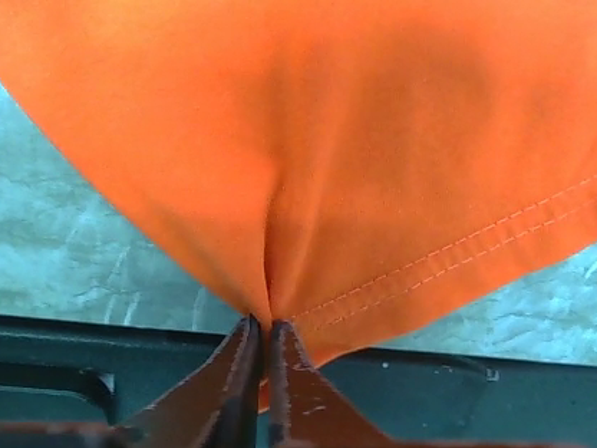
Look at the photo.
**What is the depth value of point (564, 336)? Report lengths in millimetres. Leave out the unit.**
163

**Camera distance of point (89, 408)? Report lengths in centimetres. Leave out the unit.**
14.5

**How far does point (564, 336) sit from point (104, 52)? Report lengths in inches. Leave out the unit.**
5.6

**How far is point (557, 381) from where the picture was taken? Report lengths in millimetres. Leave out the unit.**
168

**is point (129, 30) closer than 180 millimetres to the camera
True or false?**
true

